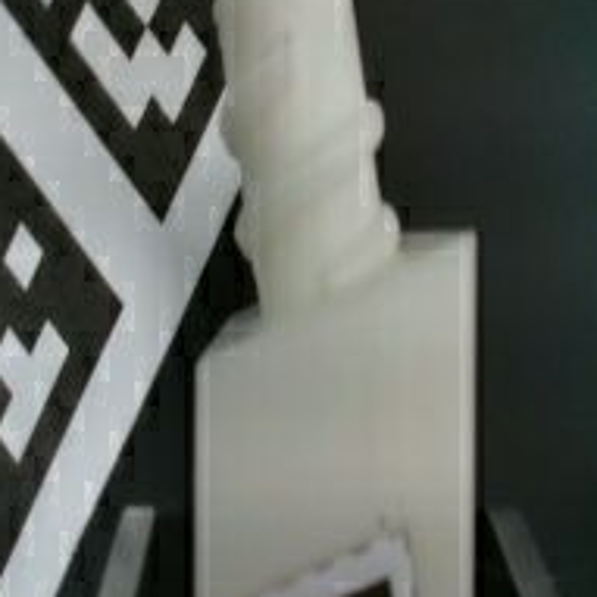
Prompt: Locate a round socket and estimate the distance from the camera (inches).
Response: not in view

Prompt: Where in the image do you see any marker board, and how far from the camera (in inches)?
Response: (60, 151), 4.3 inches

